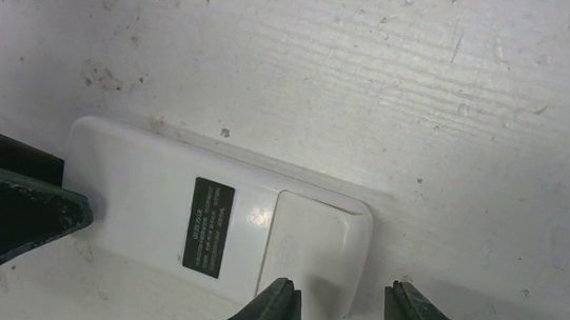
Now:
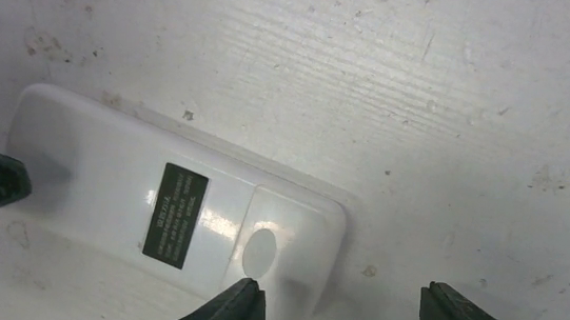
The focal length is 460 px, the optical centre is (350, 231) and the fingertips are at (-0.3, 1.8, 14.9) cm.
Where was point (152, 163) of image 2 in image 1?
[184, 179]
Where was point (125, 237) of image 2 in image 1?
[166, 250]
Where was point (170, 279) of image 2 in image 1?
[209, 289]
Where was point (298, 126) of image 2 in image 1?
[328, 137]
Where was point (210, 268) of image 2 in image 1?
[244, 276]
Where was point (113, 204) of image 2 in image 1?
[153, 220]
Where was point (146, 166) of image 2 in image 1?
[179, 182]
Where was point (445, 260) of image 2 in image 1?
[483, 270]
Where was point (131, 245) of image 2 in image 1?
[171, 258]
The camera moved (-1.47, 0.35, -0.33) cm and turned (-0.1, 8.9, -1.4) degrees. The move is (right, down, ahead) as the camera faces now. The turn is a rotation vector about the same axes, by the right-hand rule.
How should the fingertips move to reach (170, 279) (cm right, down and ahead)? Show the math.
Same point in image 1: (209, 289)
Lens distortion: small
With the camera's turn undone = (209, 289) rotated by (0.1, -8.9, 1.4) degrees = (125, 287)
Disparity in x = 125 - 170 = -45 px
Pixels from centre = 125 - 350 = -225 px
Depth = (focal length * move right - pixels from centre * move ahead) / disparity = (460 * (-1.47) - (-225) * (-0.33)) / (-45) = (-676.2 - 74.25) / (-45) = -750.45 / (-45) = 16.7 cm
Right of the camera = (x - centre x) * depth / focal length = (170 - 350) * 16.7 / 460 = -6.5 cm
Down from the camera = (y - centre y) * depth / focal length = (279 - 231) * 16.7 / 460 = 1.7 cm
Offset = (right, down, depth) - fingertips = (-6.5, 1.7, 16.7) - (-0.3, 1.8, 14.9) = (-6.2, -0.1, 1.8) cm
Between the fingers? no
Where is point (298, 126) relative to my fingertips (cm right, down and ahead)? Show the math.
Same point in image 1: (328, 137)
Lens distortion: small
With the camera's turn undone = (328, 137) rotated by (0.1, -8.9, 1.4) degrees = (258, 133)
Disparity in x = 258 - 298 = -40 px
Pixels from centre = 258 - 350 = -92 px
Depth = (focal length * move right - pixels from centre * move ahead) / disparity = (460 * (-1.47) - (-92) * (-0.33)) / (-40) = (-676.2 - 30.36) / (-40) = -706.56 / (-40) = 17.7 cm
Right of the camera = (x - centre x) * depth / focal length = (298 - 350) * 17.7 / 460 = -2.0 cm
Down from the camera = (y - centre y) * depth / focal length = (126 - 231) * 17.7 / 460 = -4.0 cm
Offset = (right, down, depth) - fingertips = (-2.0, -4.0, 17.7) - (-0.3, 1.8, 14.9) = (-1.7, -5.8, 2.8) cm
Between the fingers? no
